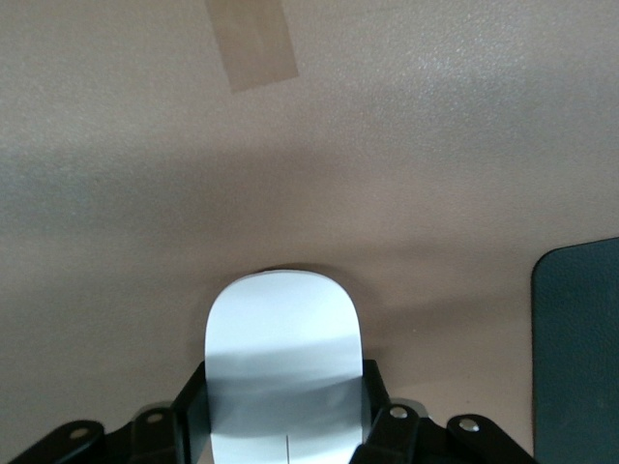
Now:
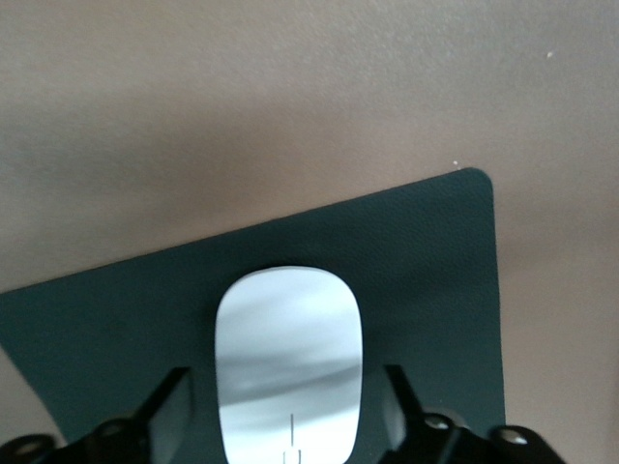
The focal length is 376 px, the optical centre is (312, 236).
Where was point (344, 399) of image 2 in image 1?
out of view
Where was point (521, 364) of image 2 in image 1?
out of view
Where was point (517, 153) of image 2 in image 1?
out of view
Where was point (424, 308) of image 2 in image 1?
out of view
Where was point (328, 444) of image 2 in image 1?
out of view
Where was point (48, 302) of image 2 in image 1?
[581, 266]
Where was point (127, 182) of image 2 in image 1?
out of view
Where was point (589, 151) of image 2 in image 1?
out of view
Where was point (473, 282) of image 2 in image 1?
out of view
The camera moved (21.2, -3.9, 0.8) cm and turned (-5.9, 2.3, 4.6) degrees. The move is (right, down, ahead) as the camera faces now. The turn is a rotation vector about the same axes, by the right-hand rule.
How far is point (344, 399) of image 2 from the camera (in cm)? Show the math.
Same point in image 1: out of view, so can't triangulate
Estimated depth ≈ 15.8 cm
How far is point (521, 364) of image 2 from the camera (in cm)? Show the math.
Same point in image 1: out of view, so can't triangulate
Estimated depth ≈ 19.4 cm
